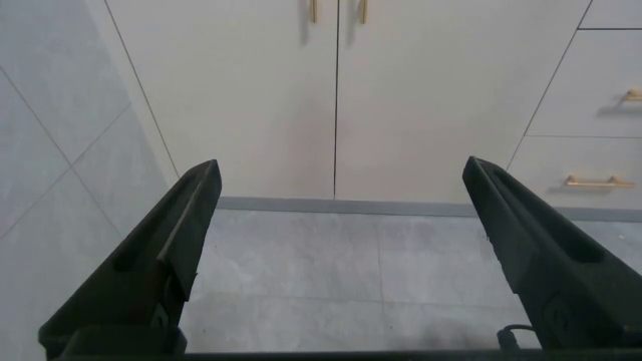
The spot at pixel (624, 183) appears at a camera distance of 843 millimeters.
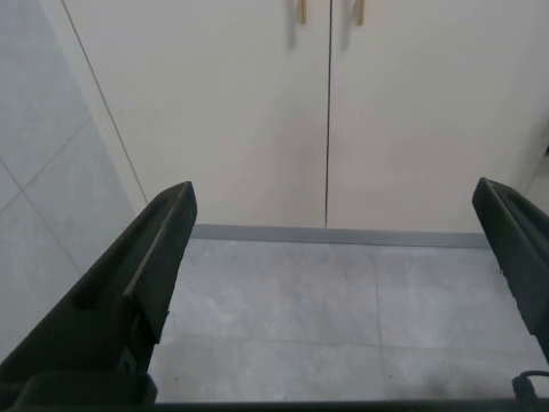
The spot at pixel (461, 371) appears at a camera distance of 743 millimeters.
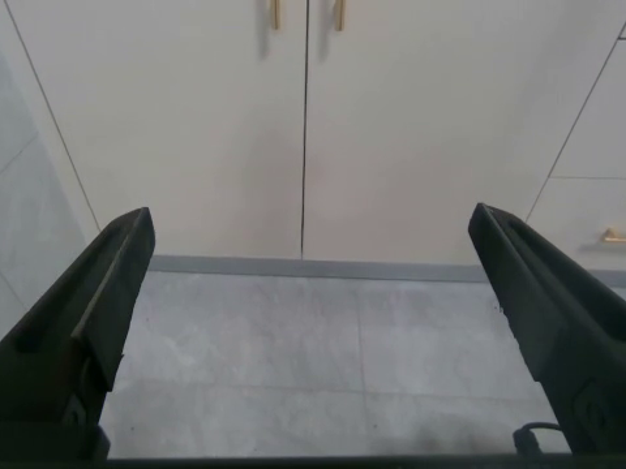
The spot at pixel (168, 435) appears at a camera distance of 748 millimeters.
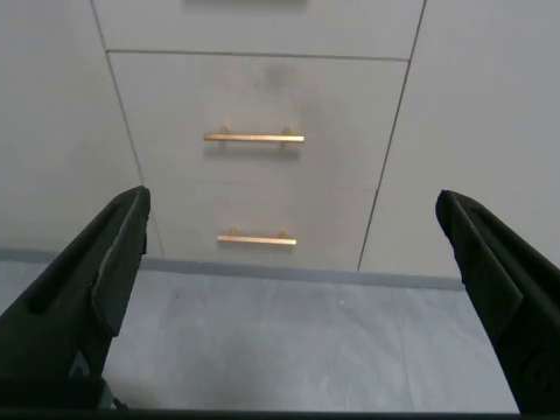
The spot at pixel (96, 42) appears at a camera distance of 505 millimeters.
